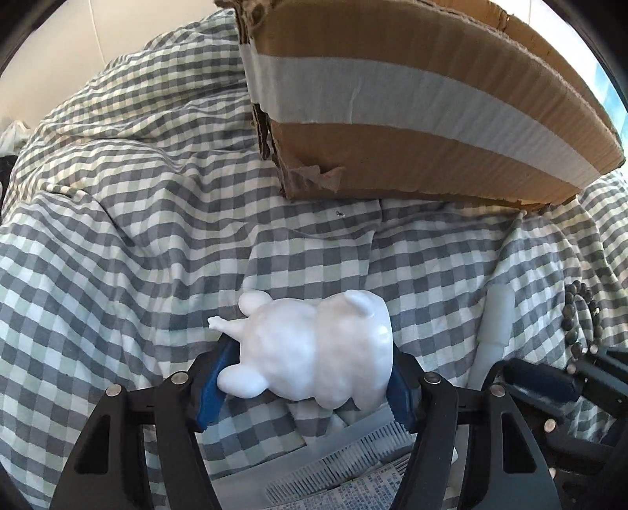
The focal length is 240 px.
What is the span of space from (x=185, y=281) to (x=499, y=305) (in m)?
0.180

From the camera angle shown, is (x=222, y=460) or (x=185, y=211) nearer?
(x=222, y=460)

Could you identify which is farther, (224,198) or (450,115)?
(224,198)

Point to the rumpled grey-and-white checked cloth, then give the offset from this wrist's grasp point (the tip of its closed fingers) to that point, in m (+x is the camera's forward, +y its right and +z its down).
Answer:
(118, 235), offset (0.002, -0.133, -0.058)

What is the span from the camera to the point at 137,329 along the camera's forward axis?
11.0 cm

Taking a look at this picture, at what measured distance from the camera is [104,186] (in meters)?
0.133

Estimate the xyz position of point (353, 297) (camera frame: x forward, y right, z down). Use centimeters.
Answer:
(7.9, 1.6, 1.0)

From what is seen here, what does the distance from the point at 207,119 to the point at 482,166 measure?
0.761 ft

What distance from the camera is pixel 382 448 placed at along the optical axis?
91 millimetres

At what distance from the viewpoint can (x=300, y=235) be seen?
143 millimetres

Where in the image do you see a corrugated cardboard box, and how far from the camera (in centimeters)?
[412, 98], 6.0 centimeters

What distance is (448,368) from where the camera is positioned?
0.350 ft

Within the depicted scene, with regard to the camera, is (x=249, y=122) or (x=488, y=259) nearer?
(x=488, y=259)

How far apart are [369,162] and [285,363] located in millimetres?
91

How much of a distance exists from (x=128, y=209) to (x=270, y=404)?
0.502 feet

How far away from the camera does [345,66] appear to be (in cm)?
5.0

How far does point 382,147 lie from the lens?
0.291 feet

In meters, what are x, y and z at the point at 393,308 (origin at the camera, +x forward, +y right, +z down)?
(0.126, 0.048, 0.022)

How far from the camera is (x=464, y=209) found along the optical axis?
163mm
